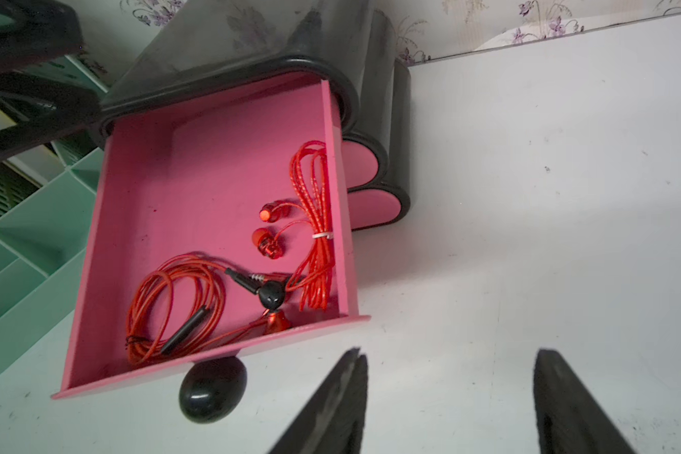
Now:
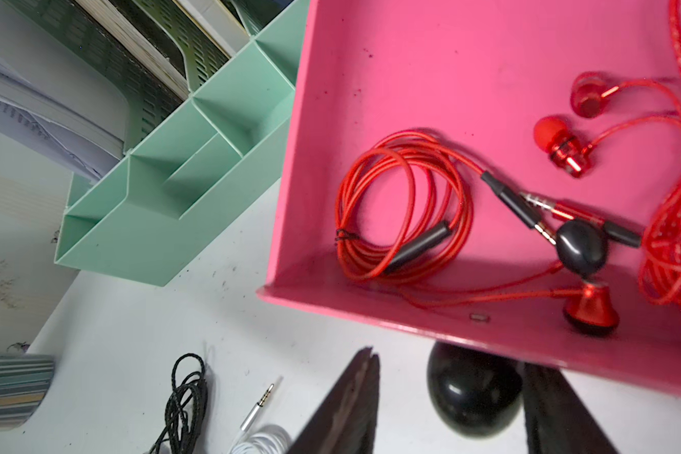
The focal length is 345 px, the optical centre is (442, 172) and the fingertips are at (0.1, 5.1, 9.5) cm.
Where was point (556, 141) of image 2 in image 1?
[261, 240]
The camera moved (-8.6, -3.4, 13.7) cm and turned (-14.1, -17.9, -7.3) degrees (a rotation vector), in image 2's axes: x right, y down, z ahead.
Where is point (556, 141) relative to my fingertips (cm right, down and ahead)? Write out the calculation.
Same point in image 1: (261, 240)
Lens distortion: small
Corrected for the turn = (261, 240) rotated by (14.1, 17.9, 7.3) degrees = (383, 137)
Disparity in x = 383 - 556 = -173 px
Pixels from centre = 383 - 442 = -59 px
Depth = (focal length * move right - pixels from centre * move ahead) / disparity = (345 * (-8.6) - (-59) * 13.7) / (-173) = (-2967 - (-808.3)) / (-173) = -2158.7 / (-173) = 12.5 cm
Right of the camera = (x - centre x) * depth / focal length = (556 - 442) * 12.5 / 345 = 4.1 cm
Down from the camera = (y - centre y) * depth / focal length = (141 - 172) * 12.5 / 345 = -1.1 cm
From the fingertips = (right, down, depth) - fingertips = (4.1, -1.1, 12.5) - (0.1, 5.1, 9.5) = (4.0, -6.2, 3.0) cm
Between the fingers? no
